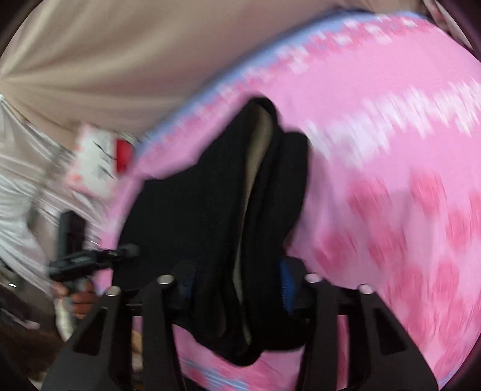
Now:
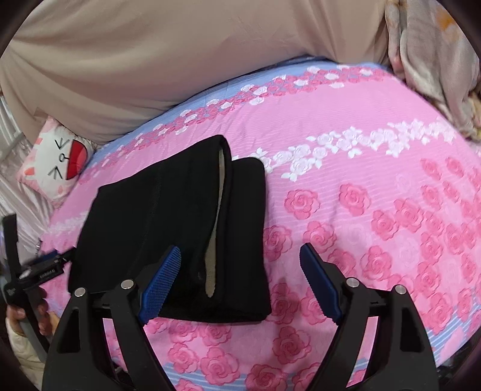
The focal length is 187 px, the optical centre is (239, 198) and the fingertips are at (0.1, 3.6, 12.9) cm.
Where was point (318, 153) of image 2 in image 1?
[383, 129]
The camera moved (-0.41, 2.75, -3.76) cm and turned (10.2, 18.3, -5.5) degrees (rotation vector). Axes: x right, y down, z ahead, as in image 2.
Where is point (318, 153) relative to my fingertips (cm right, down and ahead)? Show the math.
Same point in image 1: (383, 129)
Lens distortion: too large to triangulate
Estimated depth ≈ 22.1 cm
Right of the camera ≈ 10.1 cm
Down from the camera ≈ -5.7 cm
Offset = (right, down, depth) - fingertips = (10.1, -5.7, 22.1) - (0.1, 3.6, 12.9) = (10.0, -9.3, 9.2) cm
Would closing now pinch that exact spot? no
